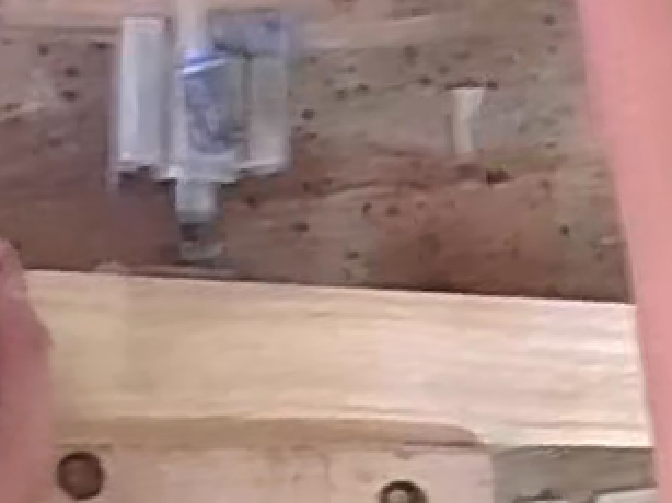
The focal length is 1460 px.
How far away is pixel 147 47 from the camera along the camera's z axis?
1.485 ft

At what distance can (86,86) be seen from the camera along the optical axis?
0.50m

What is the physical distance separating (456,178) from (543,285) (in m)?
0.05

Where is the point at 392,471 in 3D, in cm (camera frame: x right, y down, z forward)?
(1.7, 7.0, 47.7)

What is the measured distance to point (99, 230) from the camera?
1.654ft

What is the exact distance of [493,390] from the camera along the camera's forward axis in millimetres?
489

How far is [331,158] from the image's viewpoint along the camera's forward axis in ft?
1.73

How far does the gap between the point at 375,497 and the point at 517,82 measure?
170 millimetres

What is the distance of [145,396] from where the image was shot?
0.46m

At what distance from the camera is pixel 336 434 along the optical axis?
47.6cm

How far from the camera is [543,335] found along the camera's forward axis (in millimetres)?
494

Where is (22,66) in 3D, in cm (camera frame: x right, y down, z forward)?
(-10.9, -6.4, 49.8)

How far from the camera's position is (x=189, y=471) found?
454 mm

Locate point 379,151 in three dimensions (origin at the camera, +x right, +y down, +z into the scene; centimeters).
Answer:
(1.5, -3.6, 53.2)
